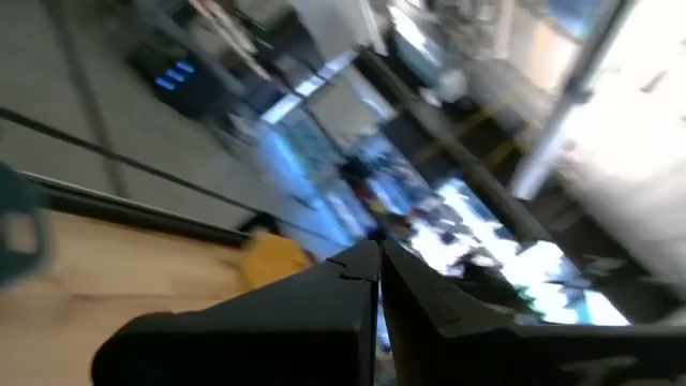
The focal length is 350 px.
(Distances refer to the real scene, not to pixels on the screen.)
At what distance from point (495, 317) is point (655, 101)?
133.21 inches

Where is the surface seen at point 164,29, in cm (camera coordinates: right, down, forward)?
(-149.8, -137.5, 283.3)

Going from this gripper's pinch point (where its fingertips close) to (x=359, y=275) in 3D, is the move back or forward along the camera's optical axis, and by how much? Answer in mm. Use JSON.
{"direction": "back", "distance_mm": 31}

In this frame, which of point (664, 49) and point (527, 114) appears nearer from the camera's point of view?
point (664, 49)

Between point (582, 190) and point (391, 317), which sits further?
point (582, 190)

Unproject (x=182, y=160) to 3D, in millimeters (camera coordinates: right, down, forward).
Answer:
(-1275, -282, 2694)

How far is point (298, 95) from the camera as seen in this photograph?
470.6 centimetres

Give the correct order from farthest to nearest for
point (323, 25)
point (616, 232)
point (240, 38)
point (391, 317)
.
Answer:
point (323, 25)
point (616, 232)
point (240, 38)
point (391, 317)

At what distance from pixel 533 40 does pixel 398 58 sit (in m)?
2.093

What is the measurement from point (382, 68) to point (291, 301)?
5231 millimetres

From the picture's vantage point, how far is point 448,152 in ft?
15.213

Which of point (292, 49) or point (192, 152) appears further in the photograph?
point (292, 49)

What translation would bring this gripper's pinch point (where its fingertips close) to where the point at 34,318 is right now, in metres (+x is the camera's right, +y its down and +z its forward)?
(-0.243, 0.072, 0.148)

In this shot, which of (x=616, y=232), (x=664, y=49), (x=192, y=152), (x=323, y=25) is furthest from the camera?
(x=323, y=25)

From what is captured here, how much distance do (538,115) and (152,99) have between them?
3.850 meters

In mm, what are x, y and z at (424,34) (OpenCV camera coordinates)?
(986, -2031, 4342)

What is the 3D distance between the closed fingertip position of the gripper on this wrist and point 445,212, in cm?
460.3

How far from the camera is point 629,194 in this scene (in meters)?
3.354

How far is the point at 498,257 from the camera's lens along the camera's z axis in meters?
4.311

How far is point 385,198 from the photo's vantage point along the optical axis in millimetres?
4676

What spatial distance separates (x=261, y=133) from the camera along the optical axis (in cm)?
481.7

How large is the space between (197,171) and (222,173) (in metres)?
0.420

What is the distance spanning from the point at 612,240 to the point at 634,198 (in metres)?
0.893

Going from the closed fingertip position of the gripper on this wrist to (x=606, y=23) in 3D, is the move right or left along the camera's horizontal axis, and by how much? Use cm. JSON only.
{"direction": "right", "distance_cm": 155.8}

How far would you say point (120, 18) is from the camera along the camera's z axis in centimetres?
308.8

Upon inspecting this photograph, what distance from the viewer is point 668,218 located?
3.158 metres

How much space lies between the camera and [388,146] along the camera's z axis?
15.676 ft
